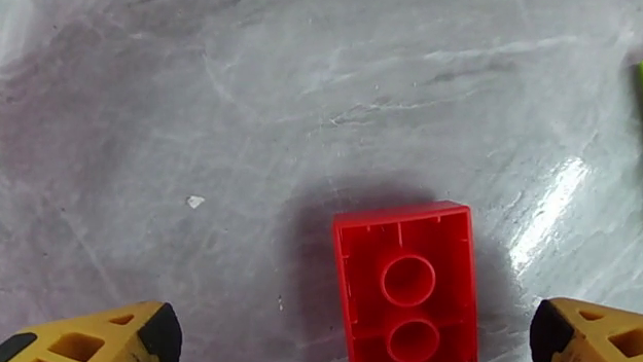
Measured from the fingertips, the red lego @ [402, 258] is 0.02 m away.
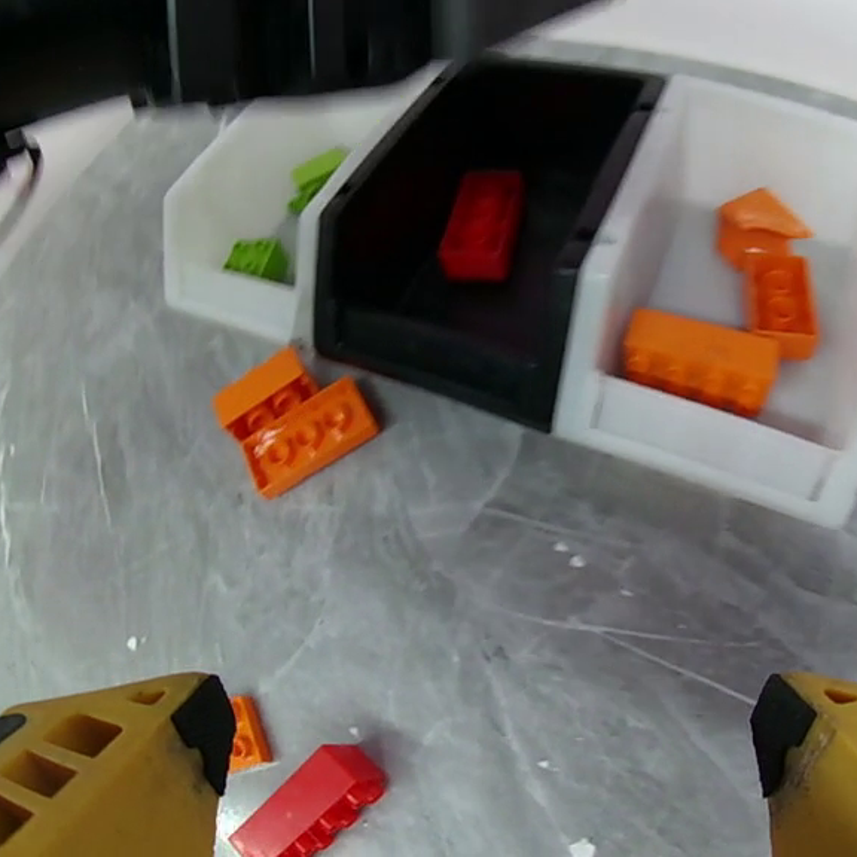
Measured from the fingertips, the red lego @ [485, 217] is 0.27 m away.
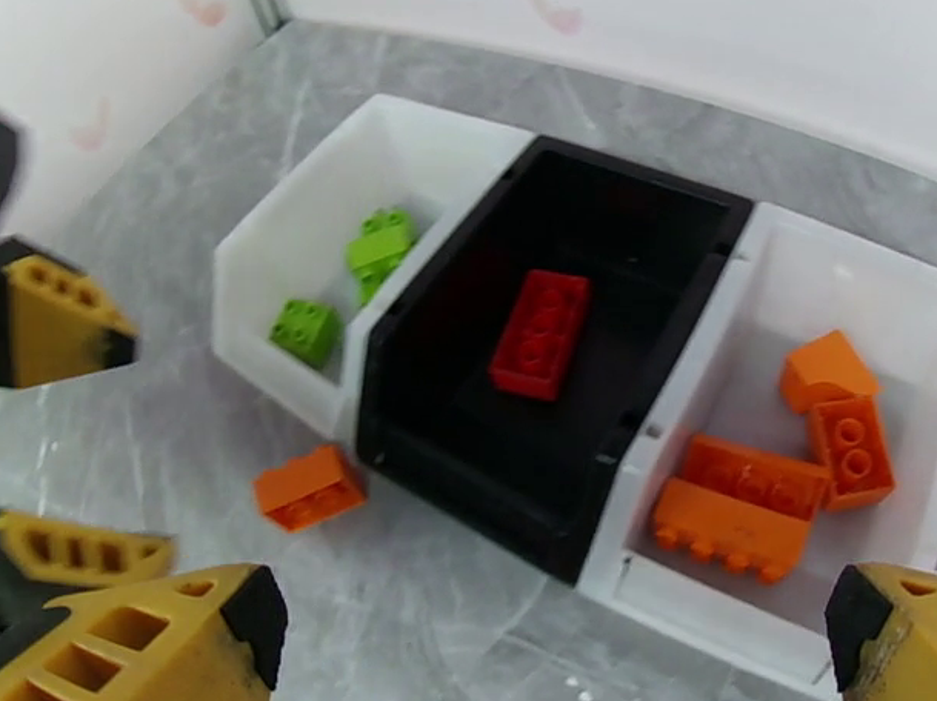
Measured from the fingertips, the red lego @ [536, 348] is 0.23 m away.
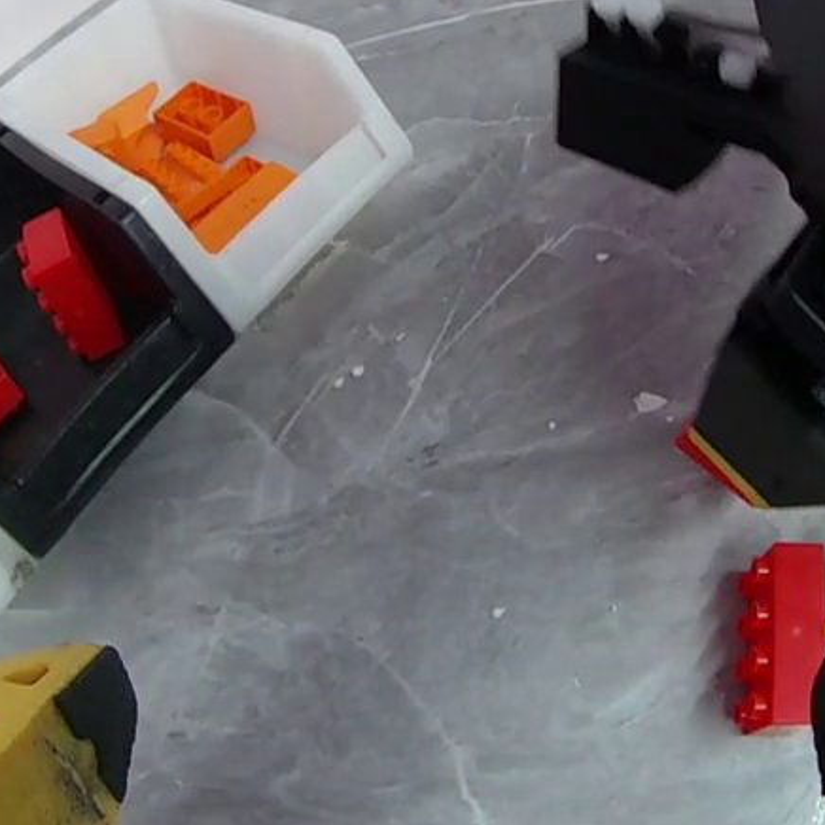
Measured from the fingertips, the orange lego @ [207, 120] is 0.37 m away.
